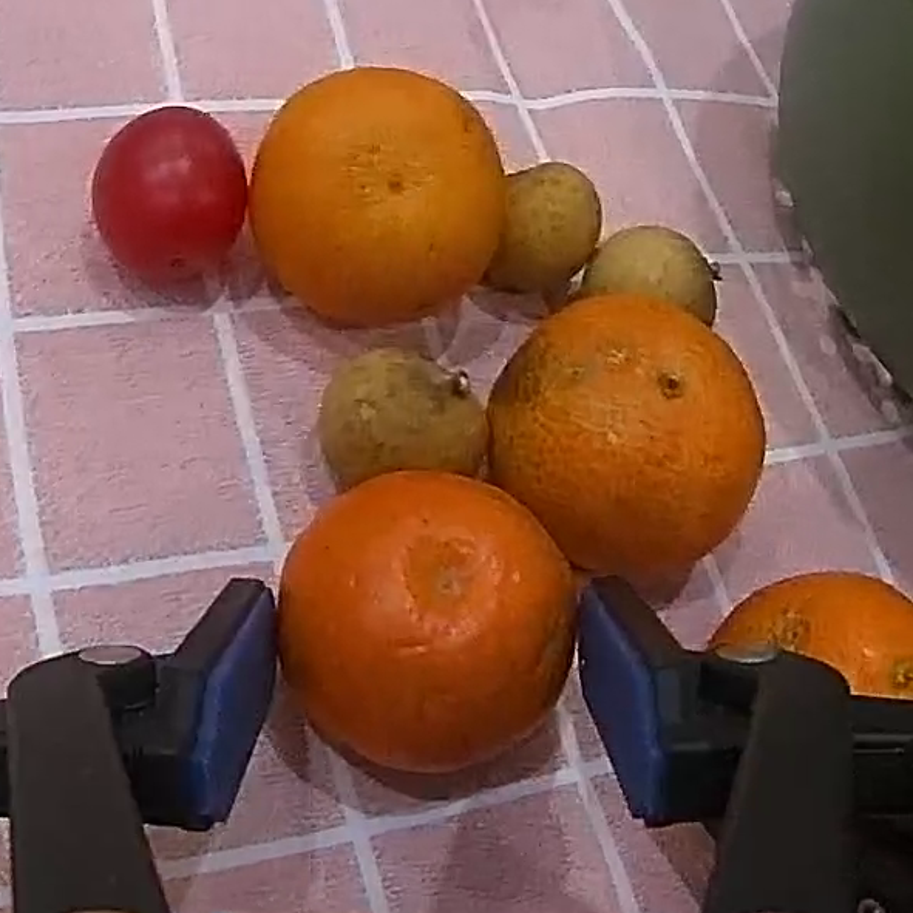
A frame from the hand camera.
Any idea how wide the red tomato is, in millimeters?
27 mm
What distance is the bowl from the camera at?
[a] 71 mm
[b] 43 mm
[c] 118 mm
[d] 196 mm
[d]
